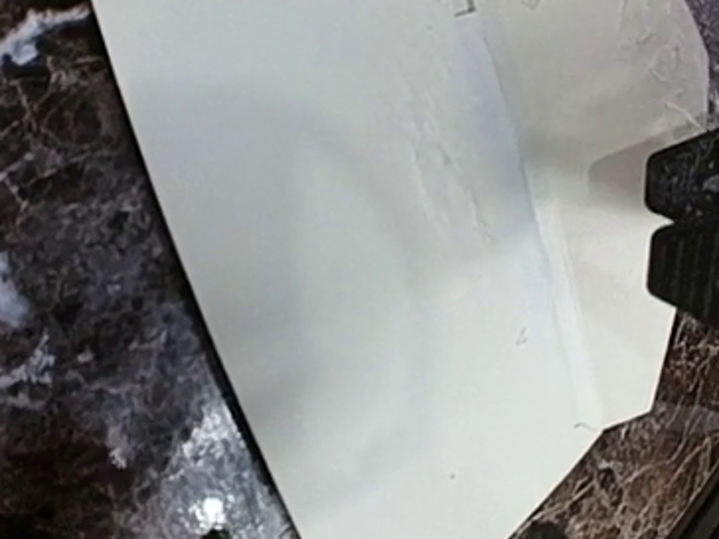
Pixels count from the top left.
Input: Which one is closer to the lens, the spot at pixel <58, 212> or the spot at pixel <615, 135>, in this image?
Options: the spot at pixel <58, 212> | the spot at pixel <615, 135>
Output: the spot at pixel <58, 212>
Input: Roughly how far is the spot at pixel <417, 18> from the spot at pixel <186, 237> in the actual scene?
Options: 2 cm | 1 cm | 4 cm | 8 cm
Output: 8 cm
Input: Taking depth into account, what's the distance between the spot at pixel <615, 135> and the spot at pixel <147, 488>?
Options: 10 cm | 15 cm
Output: 15 cm
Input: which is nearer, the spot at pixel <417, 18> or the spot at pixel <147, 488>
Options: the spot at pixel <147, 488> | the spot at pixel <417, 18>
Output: the spot at pixel <147, 488>
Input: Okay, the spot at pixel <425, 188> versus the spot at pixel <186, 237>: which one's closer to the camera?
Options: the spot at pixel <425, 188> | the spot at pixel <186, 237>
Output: the spot at pixel <186, 237>
